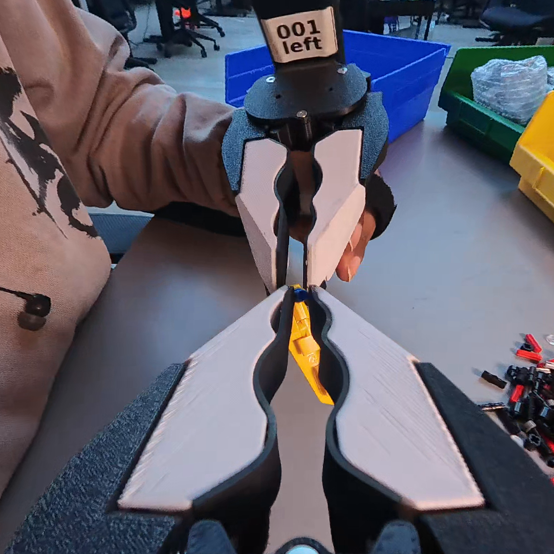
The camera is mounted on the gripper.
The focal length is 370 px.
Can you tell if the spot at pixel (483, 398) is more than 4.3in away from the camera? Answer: yes
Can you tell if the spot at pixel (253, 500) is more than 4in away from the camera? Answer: no
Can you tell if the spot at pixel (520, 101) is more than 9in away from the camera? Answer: yes
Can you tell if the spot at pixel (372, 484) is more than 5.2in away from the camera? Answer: no
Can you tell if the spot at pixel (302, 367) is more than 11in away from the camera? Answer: no
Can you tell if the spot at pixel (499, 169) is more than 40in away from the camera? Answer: no
